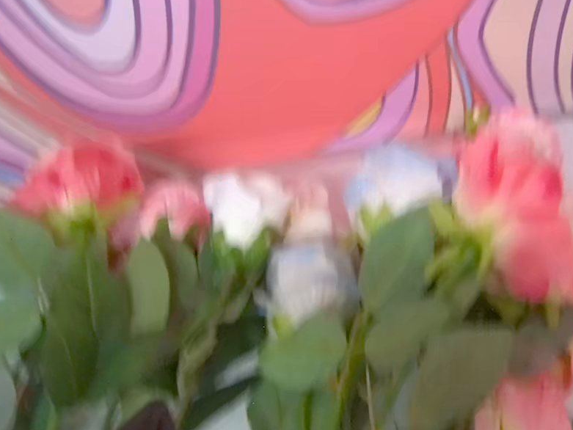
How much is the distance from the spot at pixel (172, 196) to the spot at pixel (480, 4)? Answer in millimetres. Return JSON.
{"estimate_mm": 293}
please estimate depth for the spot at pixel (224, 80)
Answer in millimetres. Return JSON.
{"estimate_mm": 447}
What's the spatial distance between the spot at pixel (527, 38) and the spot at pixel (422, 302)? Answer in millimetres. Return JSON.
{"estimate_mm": 286}
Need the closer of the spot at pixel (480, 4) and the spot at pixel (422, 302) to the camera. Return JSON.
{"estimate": "spot at pixel (422, 302)"}
